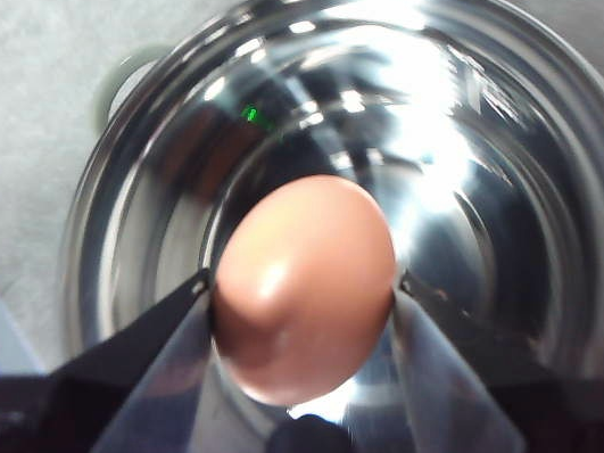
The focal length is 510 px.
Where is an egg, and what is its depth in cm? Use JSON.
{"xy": [305, 274], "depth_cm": 10.7}
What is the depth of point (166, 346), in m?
0.091
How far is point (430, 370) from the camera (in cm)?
9.9
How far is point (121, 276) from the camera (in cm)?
23.9
